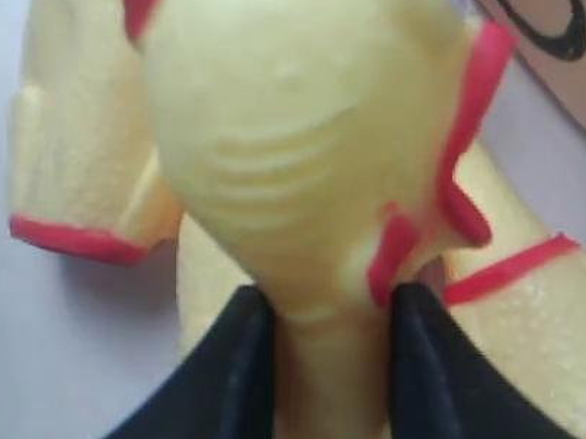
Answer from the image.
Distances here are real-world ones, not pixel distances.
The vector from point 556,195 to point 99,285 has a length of 19.2 cm.
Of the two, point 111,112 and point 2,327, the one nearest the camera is point 111,112.
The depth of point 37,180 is 26.1 cm.
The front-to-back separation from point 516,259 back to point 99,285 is 7.4 cm.
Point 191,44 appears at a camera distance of 9.5 cm.
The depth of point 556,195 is 29.0 cm.
